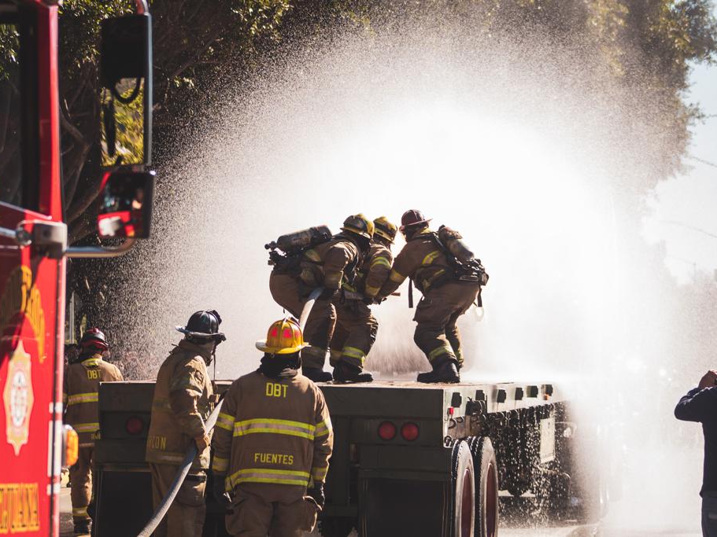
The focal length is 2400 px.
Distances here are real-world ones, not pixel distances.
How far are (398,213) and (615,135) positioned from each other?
30.4 m

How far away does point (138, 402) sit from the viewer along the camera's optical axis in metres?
15.8

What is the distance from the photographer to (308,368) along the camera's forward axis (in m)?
19.0

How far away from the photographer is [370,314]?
20454 mm

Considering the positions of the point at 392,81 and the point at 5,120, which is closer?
the point at 5,120

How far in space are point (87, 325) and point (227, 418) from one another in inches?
1148

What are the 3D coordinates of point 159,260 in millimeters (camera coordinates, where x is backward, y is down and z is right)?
(-38326, -126, -3179)

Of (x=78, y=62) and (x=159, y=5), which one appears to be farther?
(x=159, y=5)

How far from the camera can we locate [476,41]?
4758 cm

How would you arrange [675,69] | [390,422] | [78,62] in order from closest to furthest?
[390,422]
[78,62]
[675,69]

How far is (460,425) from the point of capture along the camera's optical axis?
54.2 feet

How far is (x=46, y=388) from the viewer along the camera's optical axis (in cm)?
803

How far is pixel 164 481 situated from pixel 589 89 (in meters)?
42.9

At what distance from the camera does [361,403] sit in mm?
14860

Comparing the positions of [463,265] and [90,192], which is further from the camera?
[90,192]

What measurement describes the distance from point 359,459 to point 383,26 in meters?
29.2

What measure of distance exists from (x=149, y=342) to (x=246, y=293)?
24.6 feet

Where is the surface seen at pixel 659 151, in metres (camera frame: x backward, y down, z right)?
(-69.11, -3.37, 8.67)

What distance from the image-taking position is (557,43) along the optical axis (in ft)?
174

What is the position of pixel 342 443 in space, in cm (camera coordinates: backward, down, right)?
(-1507, 110, -10)

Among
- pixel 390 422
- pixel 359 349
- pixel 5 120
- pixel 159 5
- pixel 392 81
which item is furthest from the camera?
pixel 392 81

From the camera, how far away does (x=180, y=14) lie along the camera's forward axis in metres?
30.2

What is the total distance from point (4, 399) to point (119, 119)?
1184mm
